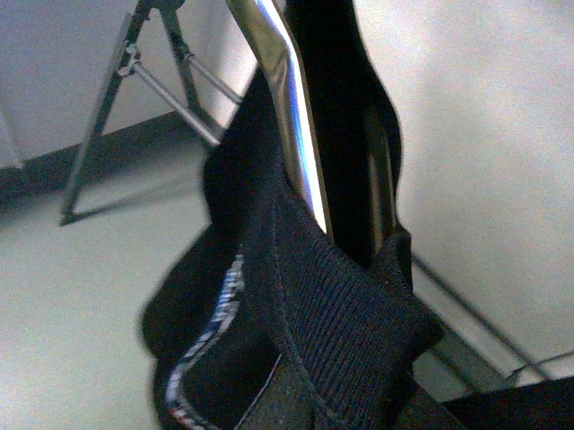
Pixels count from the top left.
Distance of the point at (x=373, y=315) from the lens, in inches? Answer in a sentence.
The point at (x=373, y=315) has a depth from the camera of 2.6 in.
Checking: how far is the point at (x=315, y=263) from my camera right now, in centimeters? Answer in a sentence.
Seen from the camera, the point at (x=315, y=263) lies at a depth of 7.2 cm.
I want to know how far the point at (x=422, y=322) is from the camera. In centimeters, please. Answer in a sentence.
The z-distance from the camera to the point at (x=422, y=322) is 6.6 cm.
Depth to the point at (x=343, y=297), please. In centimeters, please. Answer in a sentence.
The point at (x=343, y=297) appears at a camera distance of 6.7 cm.
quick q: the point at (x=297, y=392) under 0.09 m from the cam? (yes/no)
yes
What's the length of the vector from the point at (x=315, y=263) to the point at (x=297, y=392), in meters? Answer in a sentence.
Taking depth into account, the point at (x=315, y=263) and the point at (x=297, y=392) are 0.024 m apart.
